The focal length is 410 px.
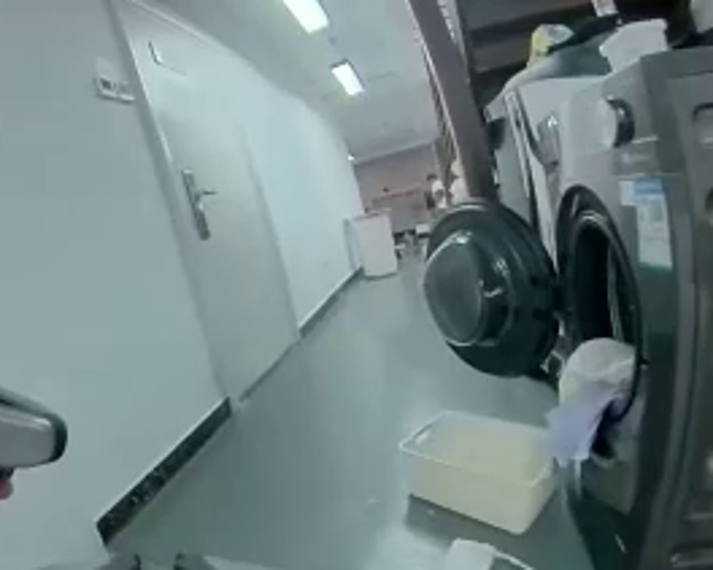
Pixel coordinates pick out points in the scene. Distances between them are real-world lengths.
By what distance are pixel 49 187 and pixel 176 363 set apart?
816 mm

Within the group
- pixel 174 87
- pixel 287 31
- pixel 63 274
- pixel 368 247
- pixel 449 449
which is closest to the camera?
pixel 63 274

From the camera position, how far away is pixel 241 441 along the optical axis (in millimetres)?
1507

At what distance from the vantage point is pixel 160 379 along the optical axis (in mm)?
1349

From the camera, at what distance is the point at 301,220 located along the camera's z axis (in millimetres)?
3425

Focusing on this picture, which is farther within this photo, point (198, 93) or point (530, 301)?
point (198, 93)

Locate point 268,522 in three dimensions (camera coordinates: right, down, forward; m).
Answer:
(-0.195, 0.647, 1.003)

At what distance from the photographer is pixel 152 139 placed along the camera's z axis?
63.30 inches

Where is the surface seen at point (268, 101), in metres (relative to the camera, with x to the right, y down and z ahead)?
(-0.615, -1.520, 3.336)

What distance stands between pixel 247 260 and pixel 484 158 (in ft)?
4.51

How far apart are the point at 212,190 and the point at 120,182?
2.341ft

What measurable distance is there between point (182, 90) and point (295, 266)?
1.48 meters

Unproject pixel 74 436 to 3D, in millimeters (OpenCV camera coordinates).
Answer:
(-766, 422, 901)

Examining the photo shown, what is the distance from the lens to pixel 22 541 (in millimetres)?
648

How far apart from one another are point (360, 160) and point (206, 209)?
387.4cm

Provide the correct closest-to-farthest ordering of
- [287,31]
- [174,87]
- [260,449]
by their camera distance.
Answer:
[260,449]
[174,87]
[287,31]

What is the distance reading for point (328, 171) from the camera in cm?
477.0

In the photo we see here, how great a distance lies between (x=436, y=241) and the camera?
1359 mm

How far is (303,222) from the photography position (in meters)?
3.49

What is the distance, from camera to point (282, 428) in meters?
1.60

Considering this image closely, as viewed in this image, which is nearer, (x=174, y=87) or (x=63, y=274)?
(x=63, y=274)

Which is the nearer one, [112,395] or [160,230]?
[112,395]

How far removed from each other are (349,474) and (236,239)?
1431mm
